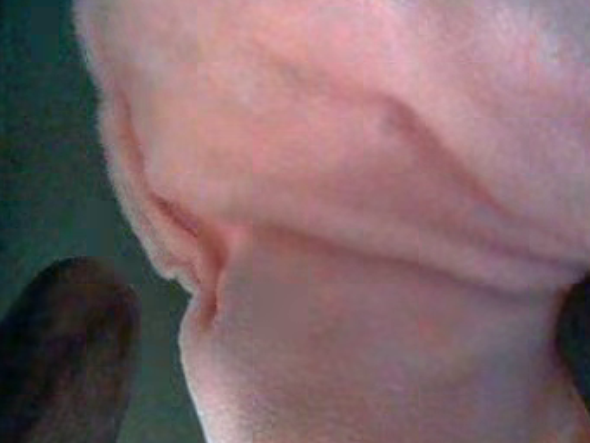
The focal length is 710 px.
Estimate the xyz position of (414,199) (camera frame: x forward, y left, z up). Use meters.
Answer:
(0.093, -0.016, 0.003)

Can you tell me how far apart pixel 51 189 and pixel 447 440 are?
0.418 feet

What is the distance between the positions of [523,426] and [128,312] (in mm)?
58

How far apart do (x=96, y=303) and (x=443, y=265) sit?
0.05m

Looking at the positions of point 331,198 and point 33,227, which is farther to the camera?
point 33,227

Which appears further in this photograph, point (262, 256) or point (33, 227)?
point (33, 227)

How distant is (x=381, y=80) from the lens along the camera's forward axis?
3.60 inches

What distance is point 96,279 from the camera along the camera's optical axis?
0.10 meters

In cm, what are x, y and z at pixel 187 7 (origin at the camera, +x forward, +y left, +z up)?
(10.3, 1.5, 3.1)

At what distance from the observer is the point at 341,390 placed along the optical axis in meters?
0.09

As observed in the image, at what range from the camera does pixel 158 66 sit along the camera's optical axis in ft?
0.36

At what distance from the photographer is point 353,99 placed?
0.09m

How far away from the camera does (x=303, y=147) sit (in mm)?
96

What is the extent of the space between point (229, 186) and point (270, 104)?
0.043ft

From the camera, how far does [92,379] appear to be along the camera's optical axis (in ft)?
0.27

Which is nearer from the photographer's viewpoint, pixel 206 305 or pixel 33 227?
pixel 206 305

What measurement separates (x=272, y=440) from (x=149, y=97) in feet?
0.18

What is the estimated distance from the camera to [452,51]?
0.287 feet

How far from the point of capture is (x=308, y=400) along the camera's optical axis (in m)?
0.09

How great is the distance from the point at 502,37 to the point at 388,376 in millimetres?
46

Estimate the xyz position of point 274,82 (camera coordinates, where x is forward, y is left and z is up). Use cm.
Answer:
(9.8, 0.3, 1.9)
